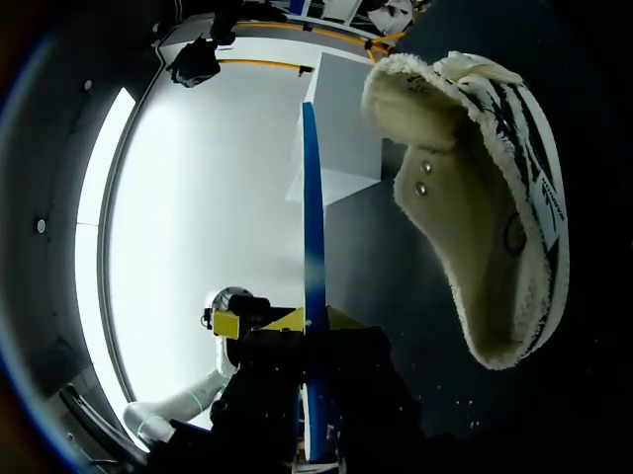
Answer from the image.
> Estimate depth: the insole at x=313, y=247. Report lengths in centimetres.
9.3 cm
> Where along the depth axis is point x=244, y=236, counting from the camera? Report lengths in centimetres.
146.7 cm
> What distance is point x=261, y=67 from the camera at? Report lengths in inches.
59.2 in
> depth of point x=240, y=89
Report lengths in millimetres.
1462 mm
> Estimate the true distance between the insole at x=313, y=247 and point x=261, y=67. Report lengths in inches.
88.2 in
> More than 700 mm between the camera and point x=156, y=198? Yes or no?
Yes
